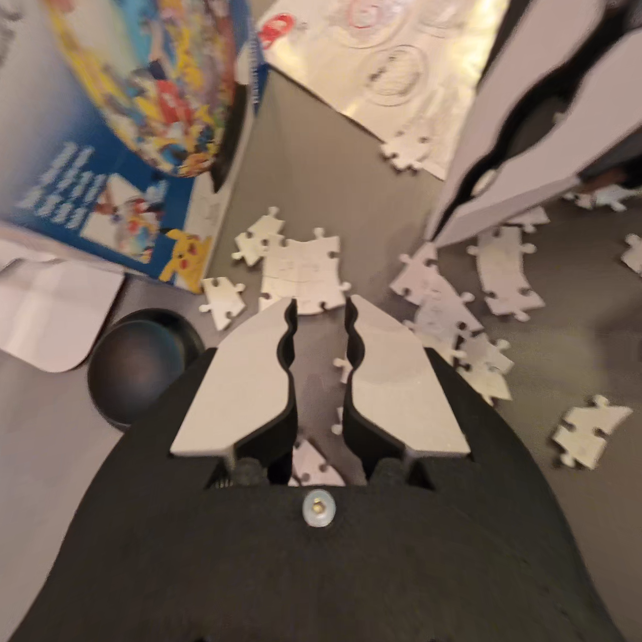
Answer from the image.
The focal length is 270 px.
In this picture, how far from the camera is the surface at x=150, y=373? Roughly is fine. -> Estimated at 0.18 m.
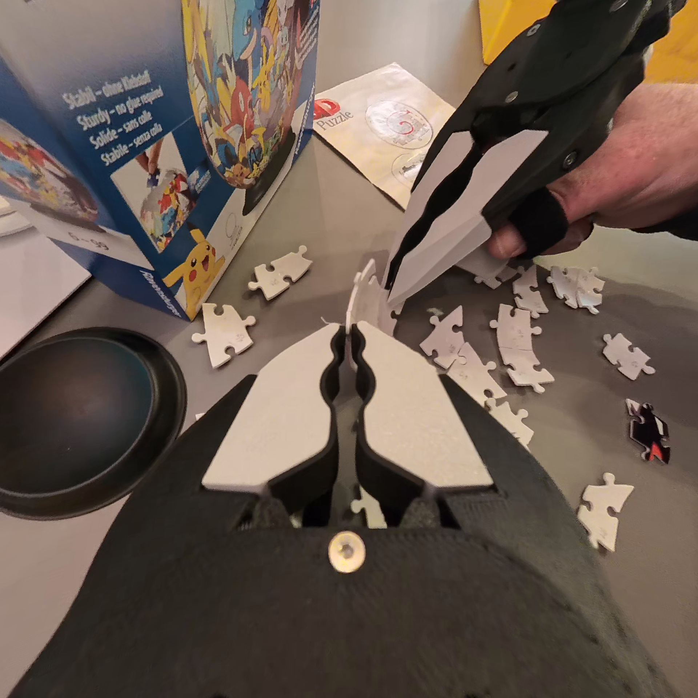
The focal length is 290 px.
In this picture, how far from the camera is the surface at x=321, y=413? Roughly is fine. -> Estimated at 0.08 m.
